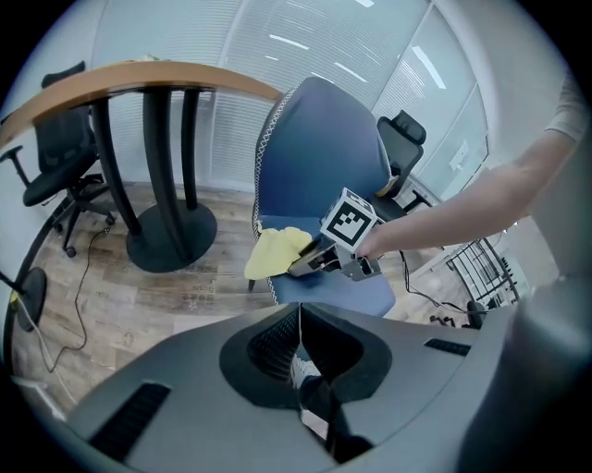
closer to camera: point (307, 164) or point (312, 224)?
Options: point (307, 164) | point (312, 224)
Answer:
point (307, 164)
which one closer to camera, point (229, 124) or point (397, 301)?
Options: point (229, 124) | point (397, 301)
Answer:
point (229, 124)
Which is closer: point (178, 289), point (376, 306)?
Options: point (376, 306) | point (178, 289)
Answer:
point (376, 306)
